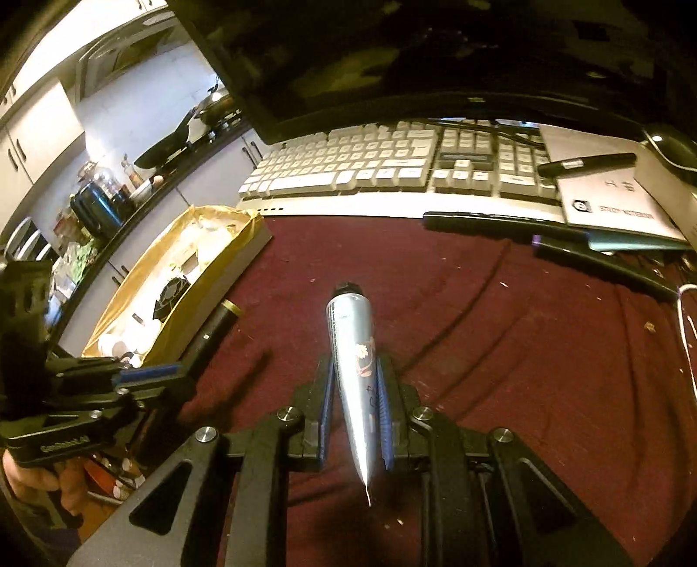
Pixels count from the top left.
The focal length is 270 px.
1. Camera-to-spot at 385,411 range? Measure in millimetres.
83 mm
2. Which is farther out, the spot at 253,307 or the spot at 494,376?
The spot at 253,307
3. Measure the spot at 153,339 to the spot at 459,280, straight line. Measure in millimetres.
265 mm
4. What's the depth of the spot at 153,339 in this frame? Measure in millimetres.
199 mm
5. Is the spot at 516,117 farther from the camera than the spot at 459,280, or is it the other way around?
The spot at 516,117
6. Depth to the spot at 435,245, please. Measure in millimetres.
203 mm
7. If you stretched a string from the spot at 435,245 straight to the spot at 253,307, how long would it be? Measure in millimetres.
165 mm
